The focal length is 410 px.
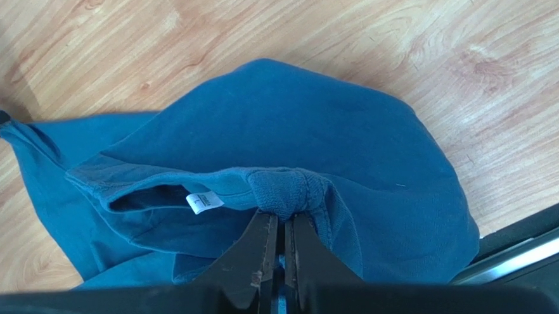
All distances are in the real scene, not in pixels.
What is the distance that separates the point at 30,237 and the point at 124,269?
133 mm

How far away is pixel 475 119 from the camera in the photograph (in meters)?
0.31

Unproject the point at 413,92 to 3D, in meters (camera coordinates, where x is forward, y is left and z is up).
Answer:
(0.318, -0.105, 0.050)

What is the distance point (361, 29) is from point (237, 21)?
0.351 ft

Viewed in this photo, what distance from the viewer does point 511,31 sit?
293mm

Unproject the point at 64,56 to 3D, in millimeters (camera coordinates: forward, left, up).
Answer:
(415, 217, 101)

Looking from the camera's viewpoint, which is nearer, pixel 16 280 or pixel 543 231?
pixel 543 231

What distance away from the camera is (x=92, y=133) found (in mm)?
410

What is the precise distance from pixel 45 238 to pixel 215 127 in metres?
0.27

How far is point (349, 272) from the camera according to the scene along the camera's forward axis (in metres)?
0.09

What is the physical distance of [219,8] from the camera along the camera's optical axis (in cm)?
35.9

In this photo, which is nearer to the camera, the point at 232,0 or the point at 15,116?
the point at 232,0

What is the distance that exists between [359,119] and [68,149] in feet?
0.99

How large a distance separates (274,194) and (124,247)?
1.093 feet

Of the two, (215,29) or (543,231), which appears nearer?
(543,231)

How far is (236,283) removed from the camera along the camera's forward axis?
82 millimetres

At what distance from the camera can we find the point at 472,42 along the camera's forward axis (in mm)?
302

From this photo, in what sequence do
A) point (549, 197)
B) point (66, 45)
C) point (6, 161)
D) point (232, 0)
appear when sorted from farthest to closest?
point (6, 161)
point (66, 45)
point (232, 0)
point (549, 197)

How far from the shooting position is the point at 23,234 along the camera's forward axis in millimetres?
462

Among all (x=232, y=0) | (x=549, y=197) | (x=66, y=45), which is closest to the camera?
(x=549, y=197)

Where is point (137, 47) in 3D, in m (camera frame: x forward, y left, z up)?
(0.389, 0.134, 0.103)

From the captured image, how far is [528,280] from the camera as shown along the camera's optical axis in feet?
0.98

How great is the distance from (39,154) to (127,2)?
0.606 feet
